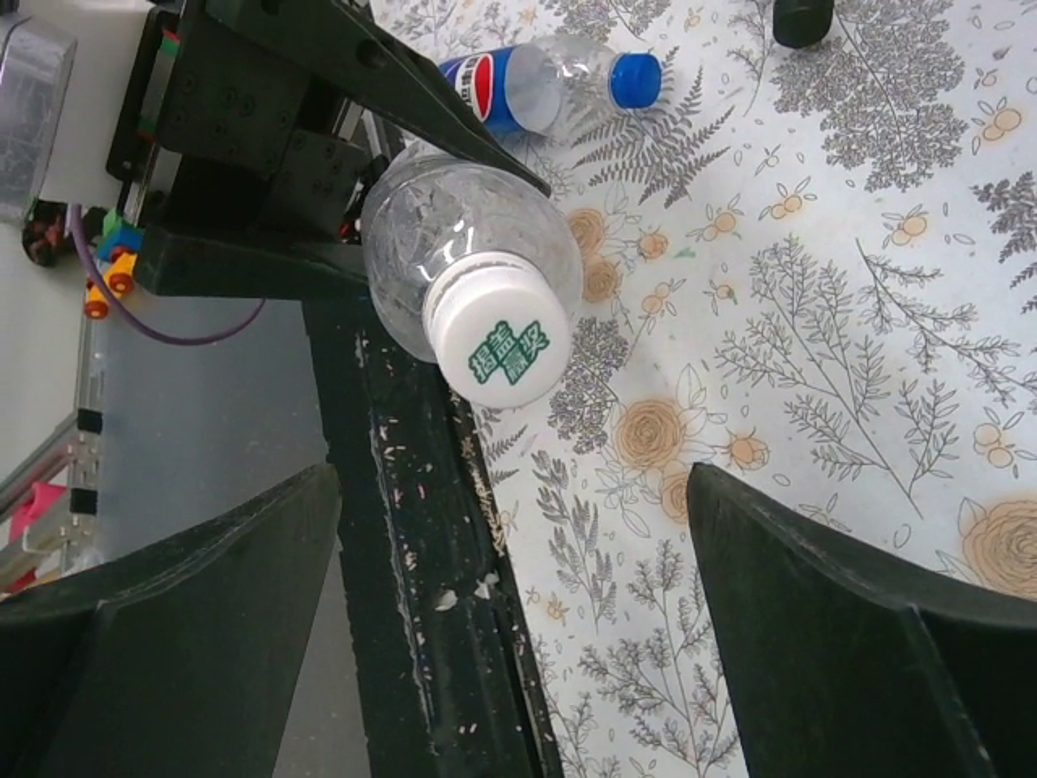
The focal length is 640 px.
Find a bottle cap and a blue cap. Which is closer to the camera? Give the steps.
Bottle cap: at (498, 333), depth ≈ 13.3 cm
Blue cap: at (635, 81), depth ≈ 37.4 cm
Compare the depths: 13.3 < 37.4
Answer: bottle cap
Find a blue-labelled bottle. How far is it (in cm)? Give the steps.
Position in the image: (556, 85)
Edge pixels: (543, 37), (567, 136)
Apparent size = sqrt((567 - 543)^2 + (136 - 37)^2) = 102 px
Actual size ≈ 6.4 cm
Distance from the camera = focal length * actual size / apparent size = 640 * 6.4 / 102 = 40.2 cm
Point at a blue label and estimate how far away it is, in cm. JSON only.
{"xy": [477, 76], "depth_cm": 43.0}
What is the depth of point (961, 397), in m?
0.272
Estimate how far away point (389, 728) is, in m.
0.397
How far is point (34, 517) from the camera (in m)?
0.774
